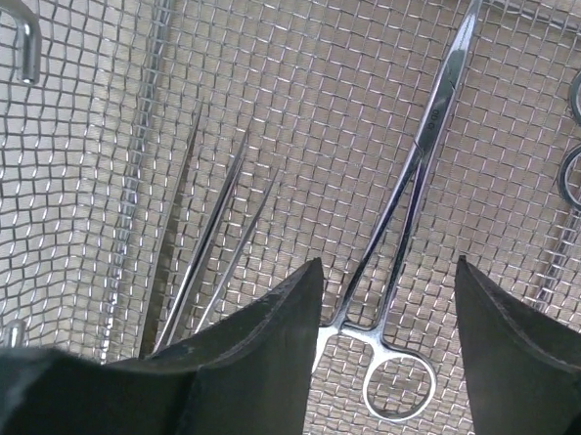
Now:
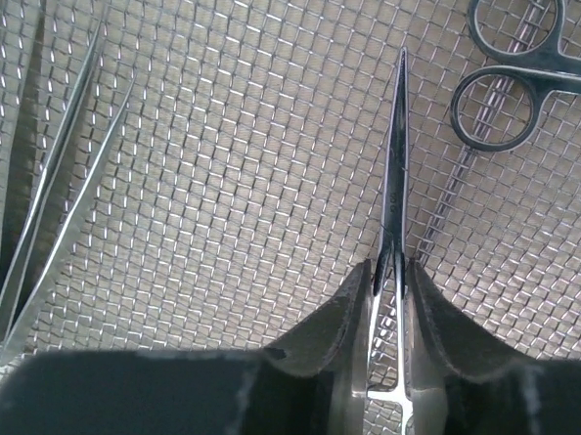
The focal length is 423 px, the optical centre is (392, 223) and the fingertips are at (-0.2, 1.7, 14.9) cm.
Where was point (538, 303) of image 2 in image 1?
out of view
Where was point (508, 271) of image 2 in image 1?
out of view
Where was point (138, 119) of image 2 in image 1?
[271, 214]
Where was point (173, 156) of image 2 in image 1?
[302, 244]
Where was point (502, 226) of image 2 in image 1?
out of view
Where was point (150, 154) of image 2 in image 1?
[280, 244]
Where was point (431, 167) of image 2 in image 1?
[542, 234]
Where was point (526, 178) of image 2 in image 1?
out of view
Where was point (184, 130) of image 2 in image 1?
[314, 219]
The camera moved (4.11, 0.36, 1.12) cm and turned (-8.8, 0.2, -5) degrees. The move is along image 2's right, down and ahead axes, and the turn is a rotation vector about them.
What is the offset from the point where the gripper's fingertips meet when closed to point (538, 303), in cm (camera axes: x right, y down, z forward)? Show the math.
Same point in image 1: out of view, so can't triangulate
Depth by eye ≈ 15.7 cm
Right of the camera = (x - centre x) · depth / focal length = (538 - 392) · 15.7 / 423 = 5.4 cm
Down from the camera = (y - centre y) · depth / focal length = (303 - 223) · 15.7 / 423 = 3.0 cm
Offset = (right, down, depth) - fingertips = (5.4, 3.0, 15.7) - (-0.2, 1.7, 14.9) = (5.6, 1.3, 0.8) cm
Between the fingers? no
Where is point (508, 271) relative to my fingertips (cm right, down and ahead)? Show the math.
Same point in image 1: out of view, so can't triangulate
Depth by eye ≈ 15.3 cm
Right of the camera = (x - centre x) · depth / focal length = (508 - 392) · 15.3 / 423 = 4.2 cm
Down from the camera = (y - centre y) · depth / focal length = (271 - 223) · 15.3 / 423 = 1.7 cm
Offset = (right, down, depth) - fingertips = (4.2, 1.7, 15.3) - (-0.2, 1.7, 14.9) = (4.4, 0.0, 0.4) cm
Between the fingers? maybe
